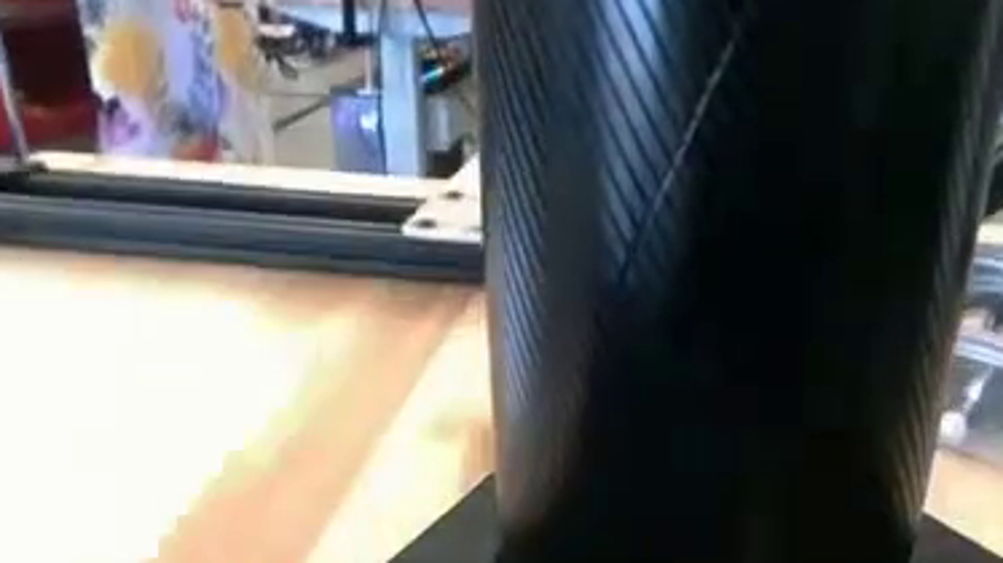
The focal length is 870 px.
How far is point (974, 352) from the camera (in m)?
0.309
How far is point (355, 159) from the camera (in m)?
2.266
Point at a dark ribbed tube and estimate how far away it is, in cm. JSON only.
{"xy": [744, 22], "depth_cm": 5.2}
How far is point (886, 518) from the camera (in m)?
0.069
